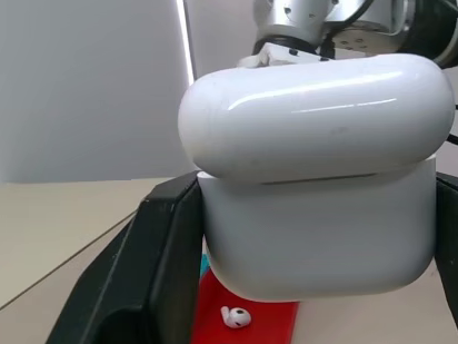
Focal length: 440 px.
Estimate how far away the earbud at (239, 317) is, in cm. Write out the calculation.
Actual size ≈ 2.1 cm
Edges: (222, 317), (250, 317)
Size in pixels = 250 − 222 = 28 px
Depth = focal length × actual size ÷ size in pixels = 440 × 2.1 ÷ 28 = 33.0 cm
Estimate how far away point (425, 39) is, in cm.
33.6
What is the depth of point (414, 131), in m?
0.078
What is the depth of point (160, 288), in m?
0.063
